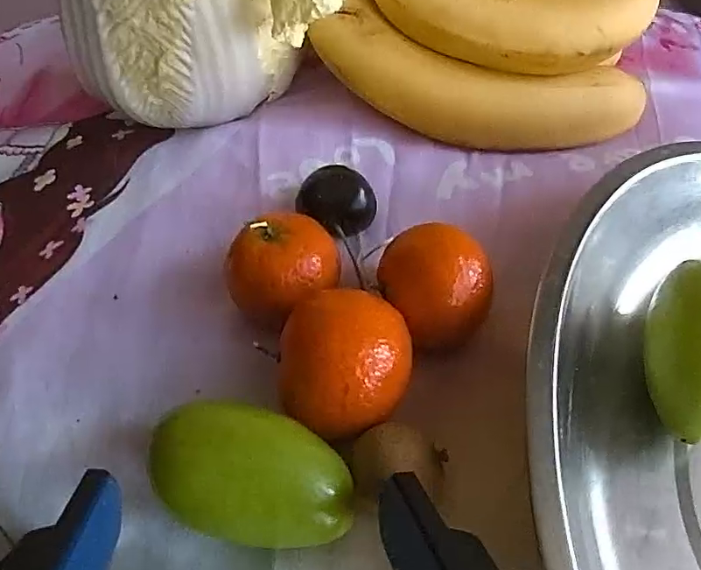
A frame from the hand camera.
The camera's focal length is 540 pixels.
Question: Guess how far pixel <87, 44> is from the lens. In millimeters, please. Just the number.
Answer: 191

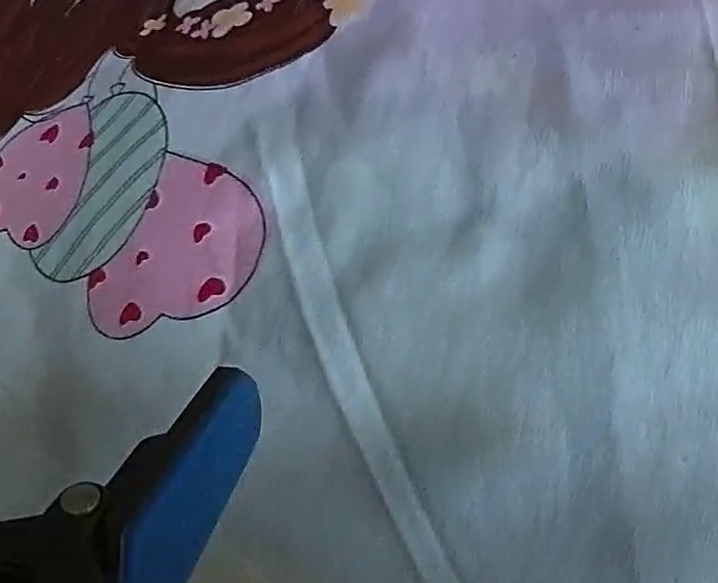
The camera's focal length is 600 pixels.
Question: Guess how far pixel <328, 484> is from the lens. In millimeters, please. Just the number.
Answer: 152

